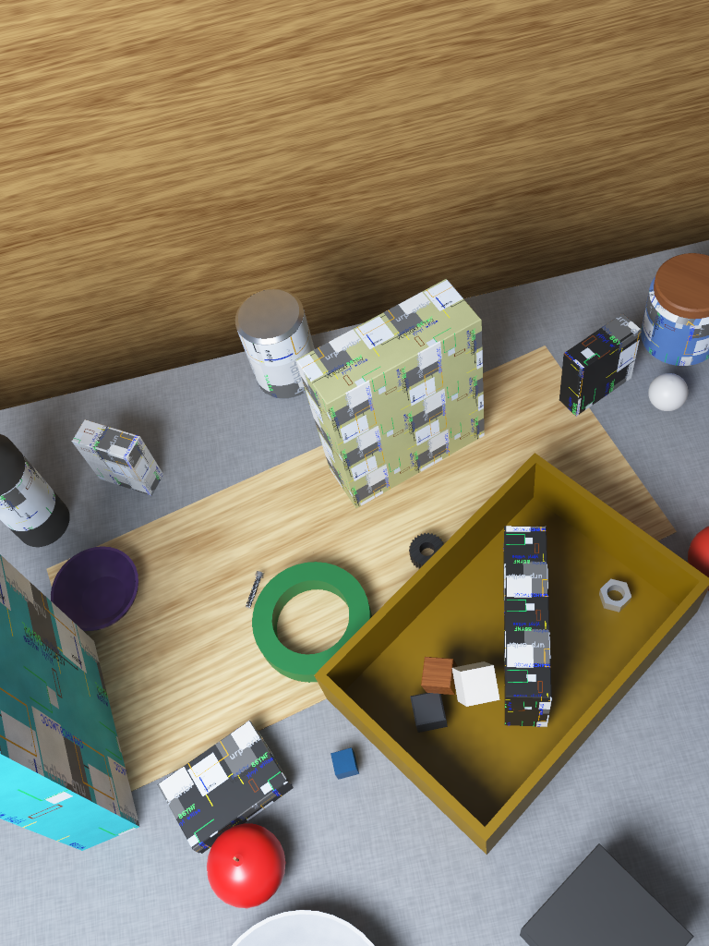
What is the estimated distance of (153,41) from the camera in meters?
1.01

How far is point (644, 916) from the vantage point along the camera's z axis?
0.73 m

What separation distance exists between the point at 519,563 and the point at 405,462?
18.8 centimetres

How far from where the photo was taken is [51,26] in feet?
3.21

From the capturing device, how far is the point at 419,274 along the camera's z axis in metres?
1.41

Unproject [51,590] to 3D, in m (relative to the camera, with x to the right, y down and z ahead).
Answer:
(-0.308, 0.119, 0.975)

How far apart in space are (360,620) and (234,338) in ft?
2.15

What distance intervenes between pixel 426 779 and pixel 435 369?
360mm

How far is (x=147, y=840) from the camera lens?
873 millimetres

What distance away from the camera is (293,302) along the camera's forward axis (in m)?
1.02

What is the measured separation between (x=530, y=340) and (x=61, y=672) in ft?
2.01

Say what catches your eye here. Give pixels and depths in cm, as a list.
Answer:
- cube (475, 684): 82.4 cm

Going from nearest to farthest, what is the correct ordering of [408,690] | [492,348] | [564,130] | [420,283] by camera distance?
[408,690], [492,348], [564,130], [420,283]

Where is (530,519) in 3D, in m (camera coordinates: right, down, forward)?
(0.178, 0.047, 0.974)

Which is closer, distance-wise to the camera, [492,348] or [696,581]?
[696,581]

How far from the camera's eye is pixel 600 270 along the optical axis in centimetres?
112.3

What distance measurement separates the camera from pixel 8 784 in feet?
2.23

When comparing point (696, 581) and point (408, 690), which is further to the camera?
point (408, 690)
